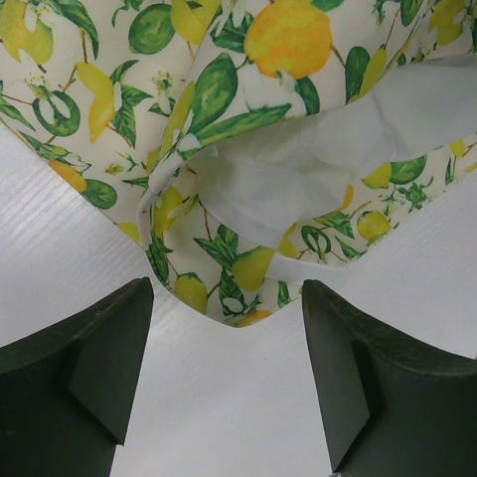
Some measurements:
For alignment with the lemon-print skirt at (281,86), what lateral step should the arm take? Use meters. 0.016 m right.
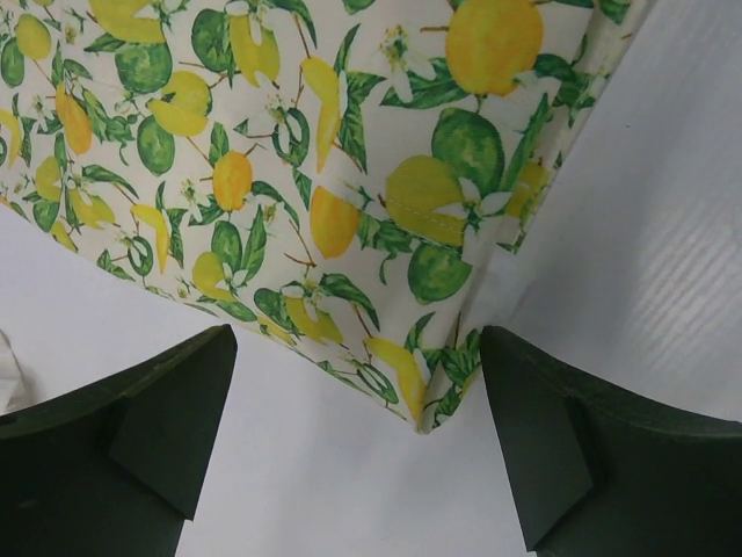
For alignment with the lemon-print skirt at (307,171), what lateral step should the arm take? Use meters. 0.015 m left.
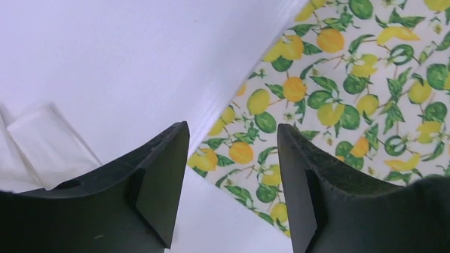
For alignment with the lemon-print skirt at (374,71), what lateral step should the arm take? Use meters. 0.120 m right.
